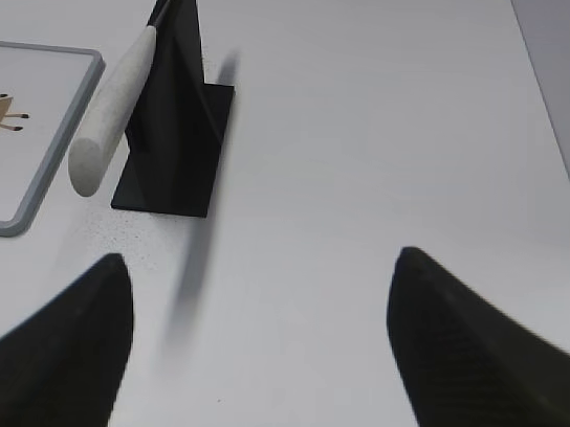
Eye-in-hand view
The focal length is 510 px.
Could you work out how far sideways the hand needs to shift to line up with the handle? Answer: left: 78 millimetres
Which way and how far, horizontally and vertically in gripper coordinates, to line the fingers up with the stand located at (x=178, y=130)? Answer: left: 63 millimetres / down: 56 millimetres
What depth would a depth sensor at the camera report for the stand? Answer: roughly 409 millimetres
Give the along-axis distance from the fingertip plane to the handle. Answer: roughly 178 millimetres
